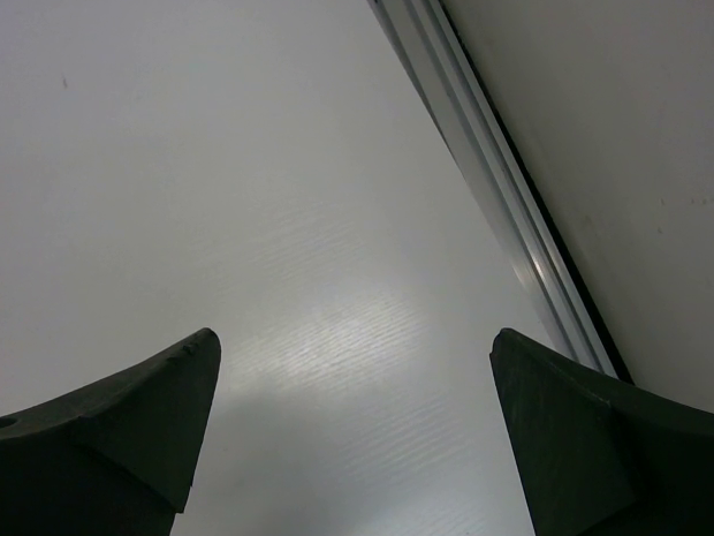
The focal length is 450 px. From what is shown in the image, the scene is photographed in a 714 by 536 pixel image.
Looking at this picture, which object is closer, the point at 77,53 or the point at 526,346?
the point at 526,346

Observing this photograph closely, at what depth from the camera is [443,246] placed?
1.196 ft

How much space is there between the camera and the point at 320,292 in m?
0.34

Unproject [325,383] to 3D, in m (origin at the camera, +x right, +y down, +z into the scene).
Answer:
(-0.023, 0.083, 0.325)

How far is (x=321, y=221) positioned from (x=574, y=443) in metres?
0.28

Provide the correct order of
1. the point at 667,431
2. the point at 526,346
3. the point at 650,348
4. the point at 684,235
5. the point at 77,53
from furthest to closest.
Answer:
the point at 650,348, the point at 77,53, the point at 684,235, the point at 526,346, the point at 667,431

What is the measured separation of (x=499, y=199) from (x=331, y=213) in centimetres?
17.7

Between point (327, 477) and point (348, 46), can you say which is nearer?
point (327, 477)

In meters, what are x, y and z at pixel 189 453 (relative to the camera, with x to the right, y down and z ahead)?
(-0.045, 0.050, 0.122)

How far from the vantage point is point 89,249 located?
32.5 centimetres

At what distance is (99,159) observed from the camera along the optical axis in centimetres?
34.2

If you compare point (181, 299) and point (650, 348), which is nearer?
point (181, 299)

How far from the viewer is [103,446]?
0.08 meters

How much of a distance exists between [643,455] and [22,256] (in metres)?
0.38

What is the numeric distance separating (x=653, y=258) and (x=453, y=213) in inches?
6.64

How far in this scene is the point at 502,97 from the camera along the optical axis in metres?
0.47

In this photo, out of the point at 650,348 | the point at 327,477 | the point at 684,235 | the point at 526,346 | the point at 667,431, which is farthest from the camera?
the point at 650,348

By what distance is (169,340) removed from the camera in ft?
1.04

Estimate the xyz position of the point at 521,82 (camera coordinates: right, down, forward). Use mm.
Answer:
(160, -181, 437)

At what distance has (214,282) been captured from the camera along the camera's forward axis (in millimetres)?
332

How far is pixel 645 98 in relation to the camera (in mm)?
324

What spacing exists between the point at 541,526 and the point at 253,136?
333mm

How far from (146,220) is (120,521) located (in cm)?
28.5
